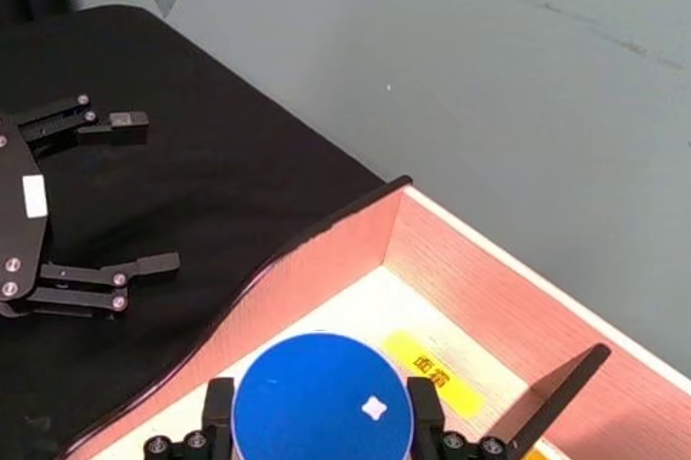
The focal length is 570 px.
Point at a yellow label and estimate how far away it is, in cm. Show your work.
Location: (402, 346)
Endpoints: (389, 335), (478, 410)
Apparent size = sqrt((478 - 389)**2 + (410 - 335)**2) = 116 px
True size ~ 5.0 cm
Distance = focal length * true size / apparent size = 570 * 5.0 / 116 = 24.6 cm
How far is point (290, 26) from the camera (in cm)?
50.9
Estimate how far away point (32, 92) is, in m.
0.542
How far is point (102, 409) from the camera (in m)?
0.318
